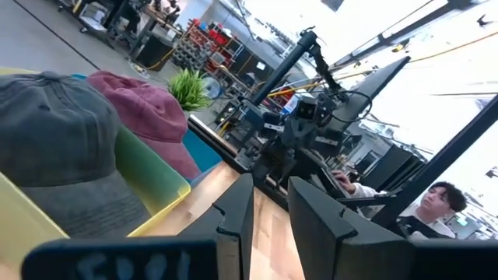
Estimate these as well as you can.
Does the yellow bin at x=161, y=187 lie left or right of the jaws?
left
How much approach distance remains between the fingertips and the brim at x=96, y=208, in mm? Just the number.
133
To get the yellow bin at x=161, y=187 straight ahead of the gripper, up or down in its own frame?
down
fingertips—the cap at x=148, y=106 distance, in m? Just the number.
0.313
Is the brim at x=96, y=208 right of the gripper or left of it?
left
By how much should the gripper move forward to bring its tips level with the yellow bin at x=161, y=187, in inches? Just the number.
8.2
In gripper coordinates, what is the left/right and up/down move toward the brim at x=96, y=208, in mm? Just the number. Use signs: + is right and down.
-179, 104
